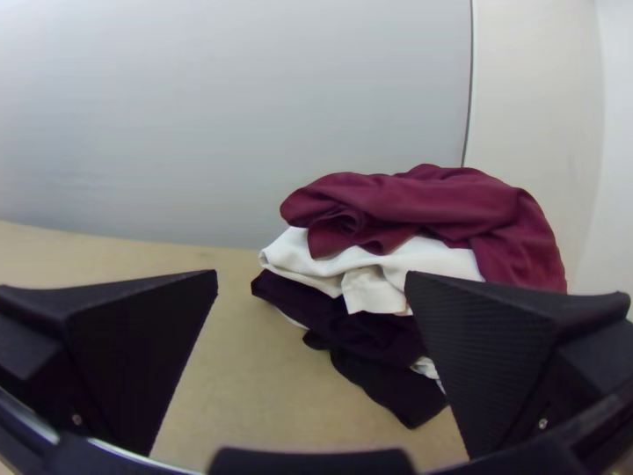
- camera proximity the spot at pixel x=377, y=229 vs the spot at pixel x=148, y=131: the spot at pixel x=377, y=229
- farther from camera (the spot at pixel x=117, y=53 vs the spot at pixel x=463, y=224): the spot at pixel x=117, y=53
- spatial distance the spot at pixel x=463, y=224 to the spot at pixel x=148, y=131: 0.566 meters
- distance the spot at pixel x=329, y=12 to the spot at pixel x=334, y=91: 0.181 meters
- depth of the spot at pixel x=204, y=100: 0.514 meters
- the spot at pixel x=329, y=12 z distance from camera: 0.507 meters
- dist the spot at pixel x=377, y=229 to the spot at pixel x=204, y=100: 0.458 meters
